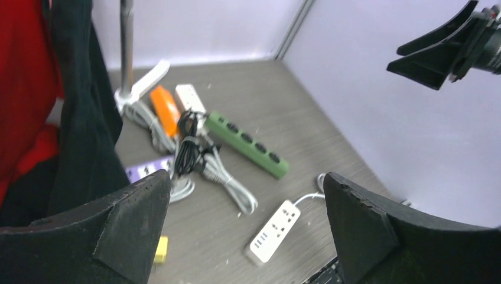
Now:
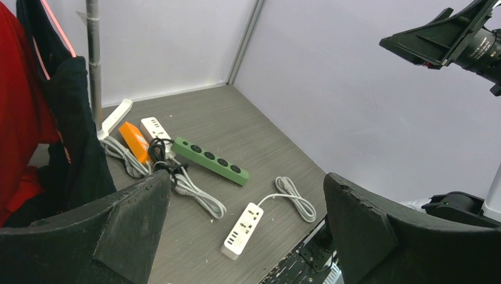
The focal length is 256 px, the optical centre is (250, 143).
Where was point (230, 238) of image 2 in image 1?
[258, 240]
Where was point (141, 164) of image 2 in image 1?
[168, 137]
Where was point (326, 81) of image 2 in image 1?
hidden
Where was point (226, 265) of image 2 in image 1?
[249, 271]
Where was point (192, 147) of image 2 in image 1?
[228, 125]
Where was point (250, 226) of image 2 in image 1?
[282, 229]
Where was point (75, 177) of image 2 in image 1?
[61, 154]
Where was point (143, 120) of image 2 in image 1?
[178, 88]
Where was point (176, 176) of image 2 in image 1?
[205, 157]
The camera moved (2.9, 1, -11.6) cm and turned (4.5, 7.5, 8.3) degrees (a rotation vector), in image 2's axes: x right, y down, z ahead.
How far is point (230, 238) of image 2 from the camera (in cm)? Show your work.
Same point in image 1: (258, 240)
Lens distortion: small
Without the rotation = (258, 240) rotated by (-4.5, -7.5, -8.3) degrees = (240, 264)
Parallax in y = 264 - 238 = 26 px
Pixels from centre = 264 - 143 = 121 px
Depth = (focal length * move down - pixels from centre * move ahead) / parallax = (256 * 1 - 121 * (-11.6)) / 26 = (256 - (-1403.6)) / 26 = 1659.6 / 26 = 63.8 cm
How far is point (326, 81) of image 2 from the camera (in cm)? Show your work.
Same point in image 1: hidden, so can't triangulate
Depth by eye ~ 91.9 cm
